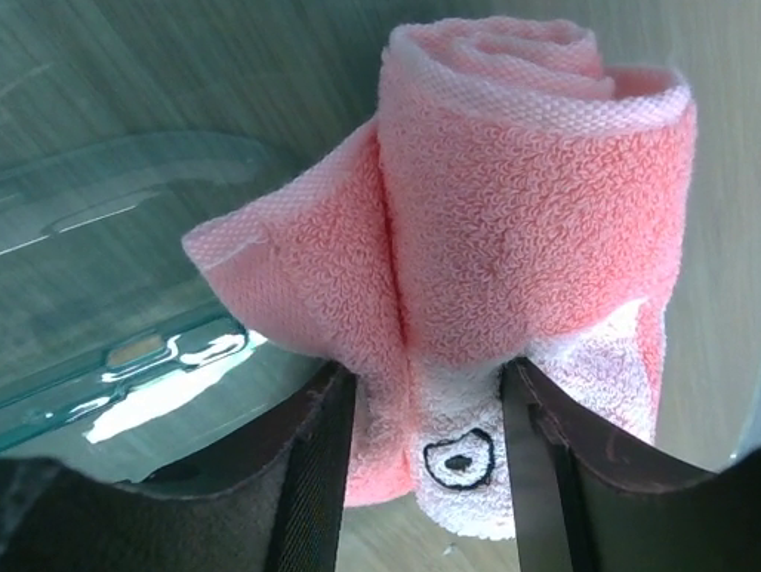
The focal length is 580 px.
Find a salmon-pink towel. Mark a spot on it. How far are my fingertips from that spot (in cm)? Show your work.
Where the fingertips would meet: pixel (433, 368), depth: about 14.9 cm
Salmon-pink towel: pixel (496, 220), depth: about 11.2 cm
Ahead = object depth - fingertip depth = 11.2 - 14.9 = -3.7 cm
Right of the fingertips: about 1.3 cm
Down from the fingertips: about -3.3 cm
Straight-line distance = sqrt(ahead^2 + right^2 + down^2) = sqrt((-3.7)^2 + 1.3^2 + (-3.3)^2) = 5.1 cm
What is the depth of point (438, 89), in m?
0.102
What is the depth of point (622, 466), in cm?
7.8
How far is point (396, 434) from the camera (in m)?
0.147
